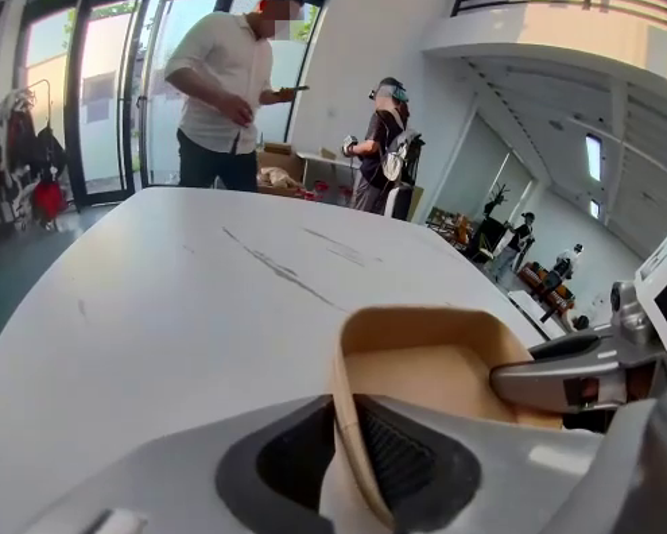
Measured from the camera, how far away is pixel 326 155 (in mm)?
1758

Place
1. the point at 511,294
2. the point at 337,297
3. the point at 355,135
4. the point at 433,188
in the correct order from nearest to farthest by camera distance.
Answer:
the point at 337,297, the point at 511,294, the point at 355,135, the point at 433,188

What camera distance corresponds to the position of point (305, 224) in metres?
0.324

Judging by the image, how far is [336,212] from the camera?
41.1cm

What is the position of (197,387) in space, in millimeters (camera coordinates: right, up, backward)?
(-86, -72, -99)

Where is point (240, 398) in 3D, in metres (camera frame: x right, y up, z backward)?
(-0.058, -0.078, -0.102)

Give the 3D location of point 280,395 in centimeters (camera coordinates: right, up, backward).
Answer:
(-3.4, -8.0, -11.0)

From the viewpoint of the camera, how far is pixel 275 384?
11.5 cm

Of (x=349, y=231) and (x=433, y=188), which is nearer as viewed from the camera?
(x=349, y=231)

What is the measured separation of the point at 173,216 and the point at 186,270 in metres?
0.141

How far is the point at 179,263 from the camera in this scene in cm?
18.2

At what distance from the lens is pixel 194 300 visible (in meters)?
0.152

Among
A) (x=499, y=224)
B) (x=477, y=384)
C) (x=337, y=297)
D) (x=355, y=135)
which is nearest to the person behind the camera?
(x=477, y=384)

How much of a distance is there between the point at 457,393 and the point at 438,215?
144.26 inches

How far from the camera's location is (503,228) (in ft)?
10.650

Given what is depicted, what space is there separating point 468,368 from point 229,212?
1.192 feet

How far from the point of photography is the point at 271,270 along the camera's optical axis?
0.211 meters

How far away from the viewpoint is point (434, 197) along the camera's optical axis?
9.448ft

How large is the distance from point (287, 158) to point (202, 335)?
1935mm

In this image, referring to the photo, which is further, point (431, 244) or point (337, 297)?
point (431, 244)

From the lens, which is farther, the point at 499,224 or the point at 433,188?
the point at 499,224

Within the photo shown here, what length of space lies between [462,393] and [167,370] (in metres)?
0.218

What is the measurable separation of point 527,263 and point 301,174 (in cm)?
530.6
